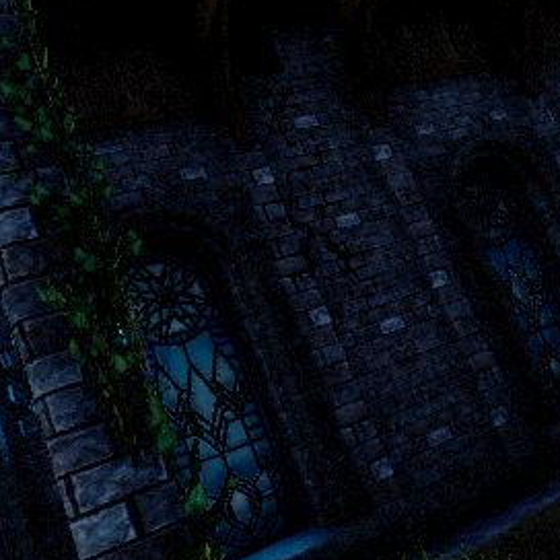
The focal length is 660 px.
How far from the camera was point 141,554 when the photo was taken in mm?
3085

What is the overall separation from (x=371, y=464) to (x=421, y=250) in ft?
9.66

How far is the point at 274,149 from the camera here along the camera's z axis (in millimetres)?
8725

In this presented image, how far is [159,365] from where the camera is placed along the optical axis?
7712 millimetres

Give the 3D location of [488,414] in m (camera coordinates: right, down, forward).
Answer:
(2.70, 1.74, 8.20)

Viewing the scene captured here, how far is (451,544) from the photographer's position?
7.00m

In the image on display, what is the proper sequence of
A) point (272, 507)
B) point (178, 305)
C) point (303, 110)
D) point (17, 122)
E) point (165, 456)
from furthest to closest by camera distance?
point (303, 110) > point (178, 305) > point (272, 507) > point (17, 122) > point (165, 456)

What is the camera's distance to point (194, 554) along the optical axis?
10.1 ft

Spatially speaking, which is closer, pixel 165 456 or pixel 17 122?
pixel 165 456

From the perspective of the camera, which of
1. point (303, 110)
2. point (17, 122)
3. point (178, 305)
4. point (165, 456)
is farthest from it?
point (303, 110)

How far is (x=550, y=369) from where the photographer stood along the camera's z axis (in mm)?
9240

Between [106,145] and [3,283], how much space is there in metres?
4.96

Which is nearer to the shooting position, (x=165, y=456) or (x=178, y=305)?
(x=165, y=456)

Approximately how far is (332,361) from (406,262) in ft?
5.99

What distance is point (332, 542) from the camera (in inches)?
266

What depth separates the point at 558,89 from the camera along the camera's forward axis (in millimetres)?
10742

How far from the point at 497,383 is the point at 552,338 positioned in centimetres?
170

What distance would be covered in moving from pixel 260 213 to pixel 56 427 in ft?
17.5

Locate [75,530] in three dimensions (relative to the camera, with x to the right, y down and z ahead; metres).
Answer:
(-0.94, 1.17, 3.10)

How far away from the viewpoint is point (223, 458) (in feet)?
24.7

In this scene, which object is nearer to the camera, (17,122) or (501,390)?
(17,122)

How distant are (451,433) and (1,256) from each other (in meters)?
6.13

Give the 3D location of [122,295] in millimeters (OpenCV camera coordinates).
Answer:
(-795, 87, 3453)
